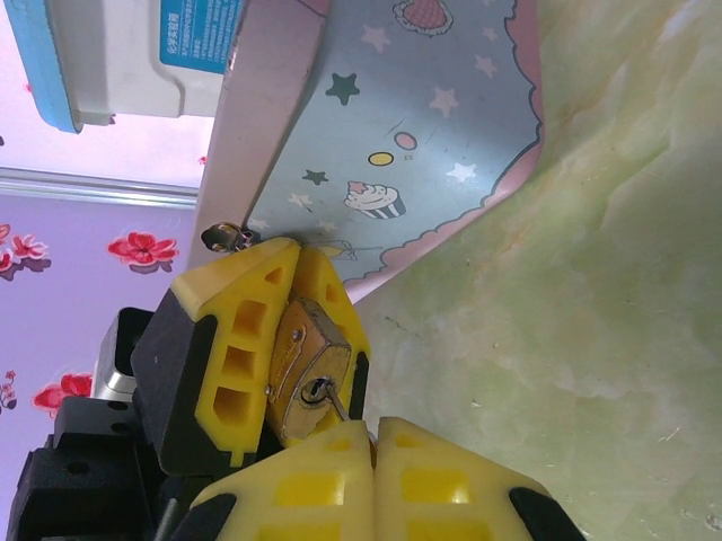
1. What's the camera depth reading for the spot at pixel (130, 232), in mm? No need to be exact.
825 mm
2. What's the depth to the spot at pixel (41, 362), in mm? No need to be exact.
681 mm
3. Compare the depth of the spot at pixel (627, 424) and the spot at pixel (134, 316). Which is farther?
the spot at pixel (134, 316)
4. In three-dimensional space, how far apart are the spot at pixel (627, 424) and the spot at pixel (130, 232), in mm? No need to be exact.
882 mm
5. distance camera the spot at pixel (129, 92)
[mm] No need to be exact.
267 mm
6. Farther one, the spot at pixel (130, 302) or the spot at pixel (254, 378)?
the spot at pixel (130, 302)
